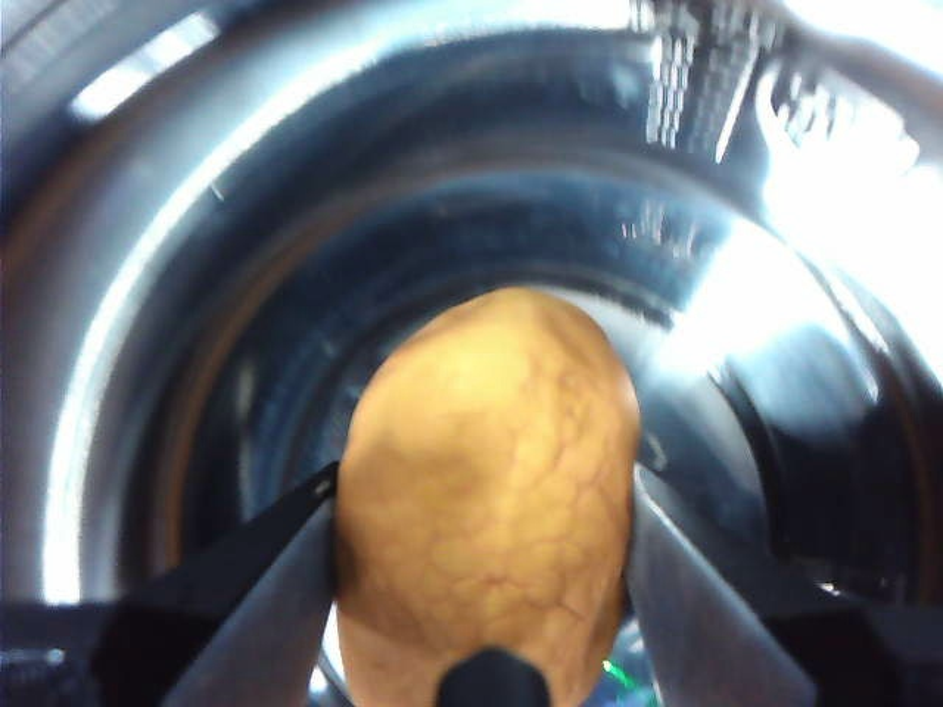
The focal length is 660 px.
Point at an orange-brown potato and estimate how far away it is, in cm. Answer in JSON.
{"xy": [489, 455], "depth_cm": 9.8}
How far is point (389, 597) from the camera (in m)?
0.10
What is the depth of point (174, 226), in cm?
15.5
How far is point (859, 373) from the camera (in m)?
0.14
